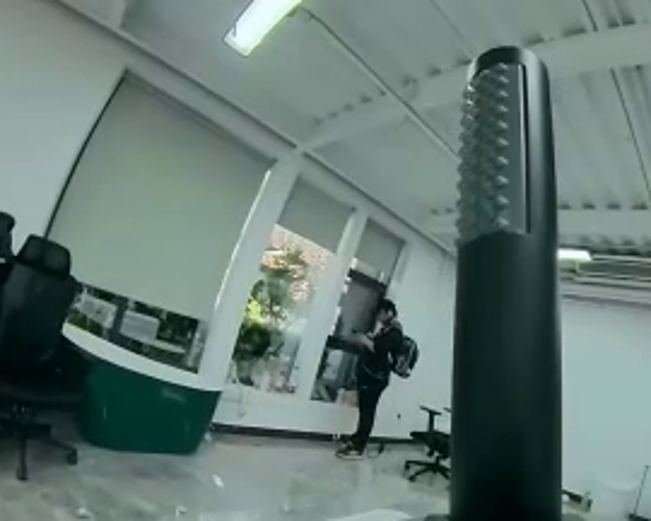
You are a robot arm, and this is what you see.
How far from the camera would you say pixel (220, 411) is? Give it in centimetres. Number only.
345.7
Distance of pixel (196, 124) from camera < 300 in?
yes
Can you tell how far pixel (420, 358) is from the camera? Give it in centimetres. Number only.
463.8
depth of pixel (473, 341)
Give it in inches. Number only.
3.3
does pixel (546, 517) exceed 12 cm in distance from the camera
no
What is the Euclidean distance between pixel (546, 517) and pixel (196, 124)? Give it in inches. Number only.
154.3
